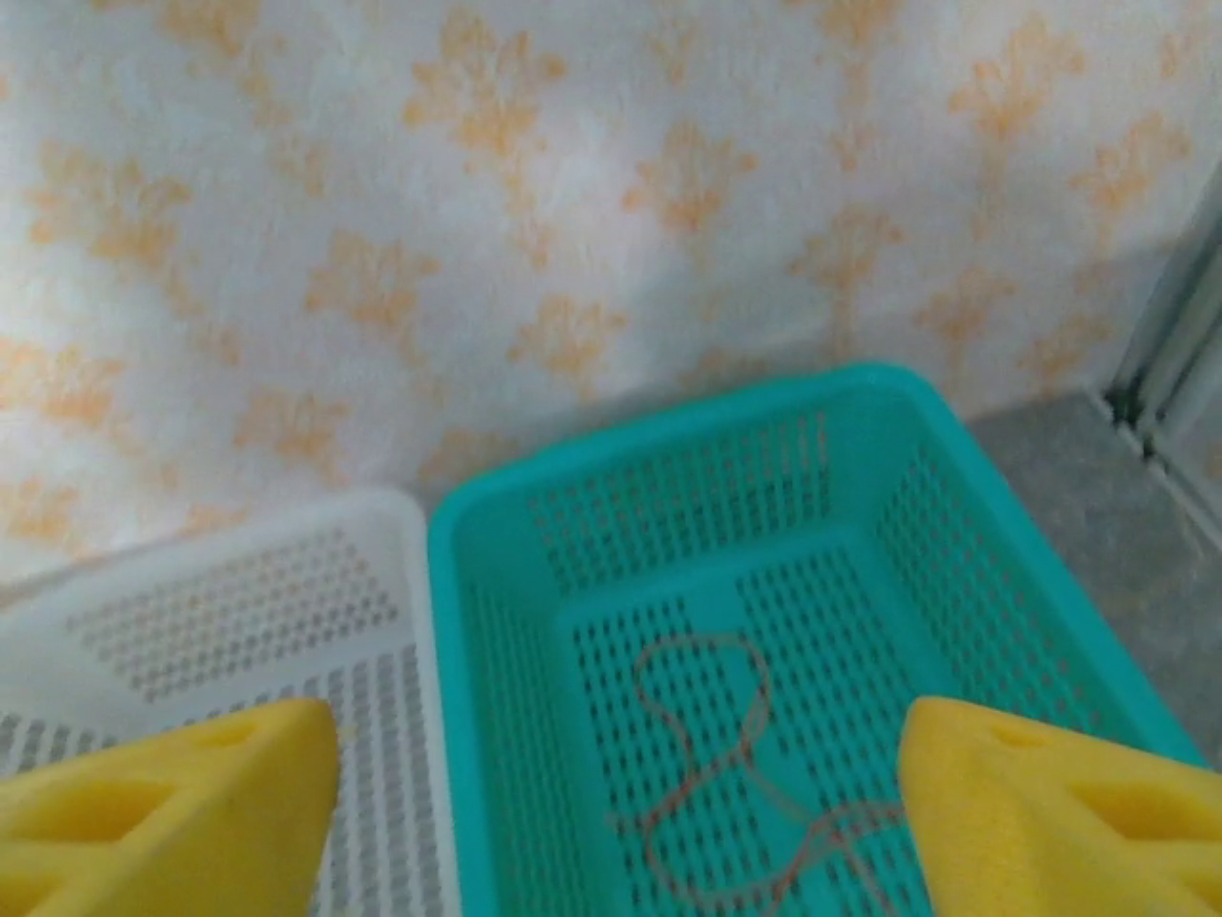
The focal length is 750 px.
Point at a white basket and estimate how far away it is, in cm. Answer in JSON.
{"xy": [302, 602], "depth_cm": 43.4}
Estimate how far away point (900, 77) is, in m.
0.300
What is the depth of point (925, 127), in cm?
31.9
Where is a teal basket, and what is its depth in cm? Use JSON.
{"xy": [825, 520], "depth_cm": 44.0}
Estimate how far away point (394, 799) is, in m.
0.399
